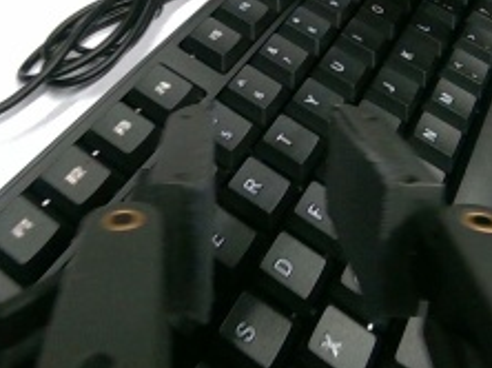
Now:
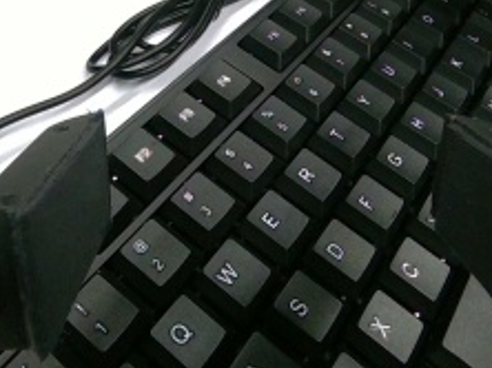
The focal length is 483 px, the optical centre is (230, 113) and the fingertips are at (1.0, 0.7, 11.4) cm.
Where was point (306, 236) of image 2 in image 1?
[253, 253]
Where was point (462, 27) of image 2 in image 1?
[412, 16]
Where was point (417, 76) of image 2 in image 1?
[367, 71]
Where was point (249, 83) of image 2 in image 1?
[190, 88]
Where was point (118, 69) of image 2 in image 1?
[51, 78]
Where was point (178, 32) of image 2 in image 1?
[116, 33]
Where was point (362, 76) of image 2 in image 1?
[310, 74]
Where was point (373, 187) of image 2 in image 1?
[321, 193]
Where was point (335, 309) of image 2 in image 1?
[285, 329]
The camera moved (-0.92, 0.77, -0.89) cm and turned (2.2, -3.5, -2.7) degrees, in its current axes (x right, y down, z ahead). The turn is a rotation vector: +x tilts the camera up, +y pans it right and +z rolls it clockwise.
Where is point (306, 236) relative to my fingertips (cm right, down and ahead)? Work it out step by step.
In image 1: (253, 253)
Lens distortion: small
Without the rotation = (253, 253) rotated by (-2.2, 3.5, 2.7) degrees = (276, 276)
Shift in y = 276 - 236 = 40 px
Pixels from centre = 276 - 113 = 163 px
Depth = (focal length * move down - pixels from centre * move ahead) / shift = (483 * 0.77 - 163 * (-0.89)) / 40 = (371.91 - (-145.07)) / 40 = 516.98 / 40 = 12.9 cm
Right of the camera = (x - centre x) * depth / focal length = (306 - 230) * 12.9 / 483 = 2.0 cm
Down from the camera = (y - centre y) * depth / focal length = (236 - 113) * 12.9 / 483 = 3.3 cm
From the fingertips = (right, down, depth) - fingertips = (2.0, 3.3, 12.9) - (1.0, 0.7, 11.4) = (1.0, 2.6, 1.5) cm
Between the fingers? no
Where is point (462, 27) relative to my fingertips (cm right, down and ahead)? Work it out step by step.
In image 1: (412, 16)
Lens distortion: small
Without the rotation = (412, 16) rotated by (-2.2, 3.5, 2.7) degrees = (449, 42)
Shift in y = 42 - 27 = 15 px
Pixels from centre = 42 - 113 = -71 px
Depth = (focal length * move down - pixels from centre * move ahead) / shift = (483 * 0.77 - (-71) * (-0.89)) / 15 = (371.91 - 63.19) / 15 = 308.72 / 15 = 20.6 cm
Right of the camera = (x - centre x) * depth / focal length = (462 - 230) * 20.6 / 483 = 9.9 cm
Down from the camera = (y - centre y) * depth / focal length = (27 - 113) * 20.6 / 483 = -3.7 cm
From the fingertips = (right, down, depth) - fingertips = (9.9, -3.7, 20.6) - (1.0, 0.7, 11.4) = (8.9, -4.4, 9.2) cm
Between the fingers? no
